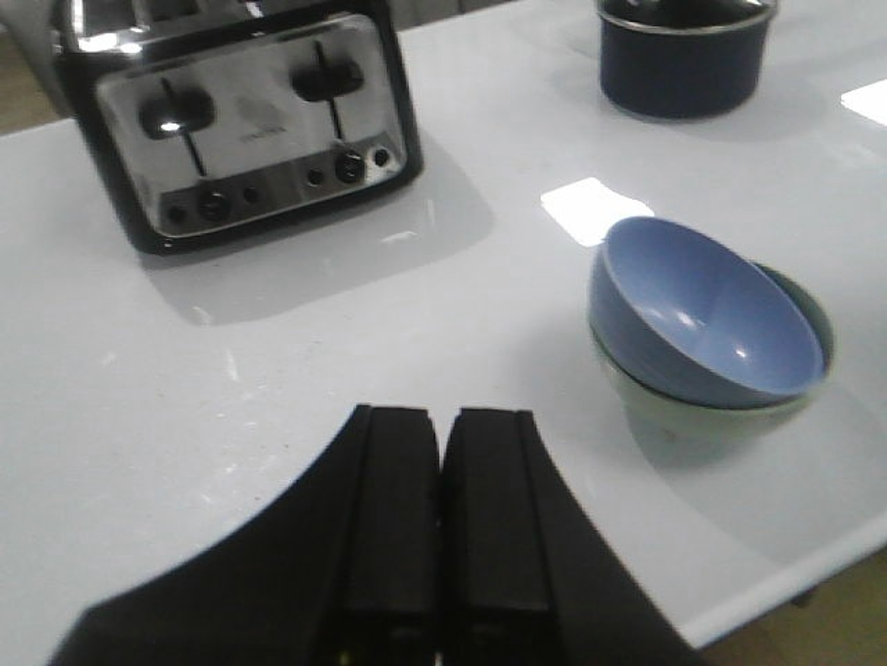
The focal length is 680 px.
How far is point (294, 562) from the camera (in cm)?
7.1
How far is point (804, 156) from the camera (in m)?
0.611
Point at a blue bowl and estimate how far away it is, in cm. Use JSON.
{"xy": [685, 312], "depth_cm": 44.1}
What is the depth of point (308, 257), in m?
0.573
